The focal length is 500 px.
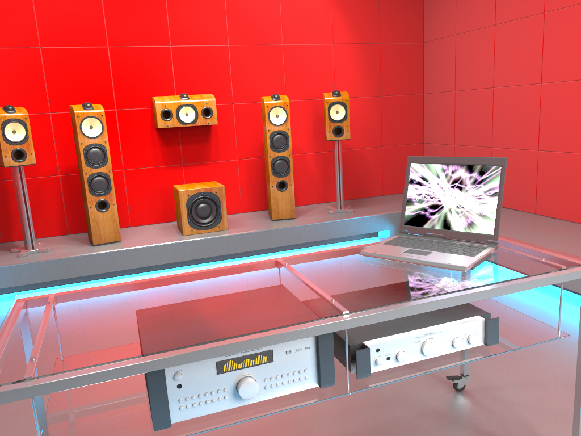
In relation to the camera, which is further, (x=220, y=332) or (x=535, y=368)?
(x=535, y=368)

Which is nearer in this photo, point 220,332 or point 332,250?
point 220,332

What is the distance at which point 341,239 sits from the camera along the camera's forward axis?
4.45 meters

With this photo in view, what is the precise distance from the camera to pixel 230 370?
1134 mm

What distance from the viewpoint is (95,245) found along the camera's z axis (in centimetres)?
377

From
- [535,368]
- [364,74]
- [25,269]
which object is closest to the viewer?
[535,368]

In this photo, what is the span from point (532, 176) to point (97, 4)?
369cm

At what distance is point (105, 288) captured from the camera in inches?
56.4

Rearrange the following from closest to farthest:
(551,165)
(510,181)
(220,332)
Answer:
(220,332) < (551,165) < (510,181)

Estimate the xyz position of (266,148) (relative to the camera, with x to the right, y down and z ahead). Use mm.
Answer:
(-196, -579, 4194)

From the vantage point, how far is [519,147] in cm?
404

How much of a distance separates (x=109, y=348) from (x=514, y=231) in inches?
123

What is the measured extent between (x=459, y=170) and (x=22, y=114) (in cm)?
308

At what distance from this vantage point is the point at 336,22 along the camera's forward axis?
4.70m

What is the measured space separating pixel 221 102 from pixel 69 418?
361cm

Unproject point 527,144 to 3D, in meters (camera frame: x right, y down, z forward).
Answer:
(1.87, -0.58, 3.96)

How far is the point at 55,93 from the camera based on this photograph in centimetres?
400

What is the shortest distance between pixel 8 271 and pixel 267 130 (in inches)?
84.7

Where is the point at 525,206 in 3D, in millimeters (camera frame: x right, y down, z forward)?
(1896, -94, 4067)

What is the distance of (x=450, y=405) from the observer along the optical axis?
6.44 feet

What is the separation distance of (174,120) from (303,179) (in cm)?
137

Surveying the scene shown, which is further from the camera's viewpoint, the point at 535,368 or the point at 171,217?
the point at 171,217

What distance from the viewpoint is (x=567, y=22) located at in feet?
11.5
